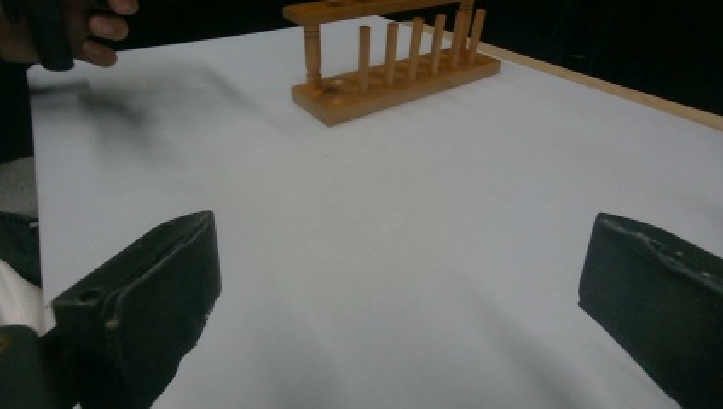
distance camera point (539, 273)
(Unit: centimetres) 19.8 cm
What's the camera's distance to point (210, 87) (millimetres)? 392 mm
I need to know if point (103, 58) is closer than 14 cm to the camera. no
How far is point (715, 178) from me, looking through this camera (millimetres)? 273 mm
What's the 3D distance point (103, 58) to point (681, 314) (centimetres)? 41.5 cm
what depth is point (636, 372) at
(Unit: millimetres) 156 mm
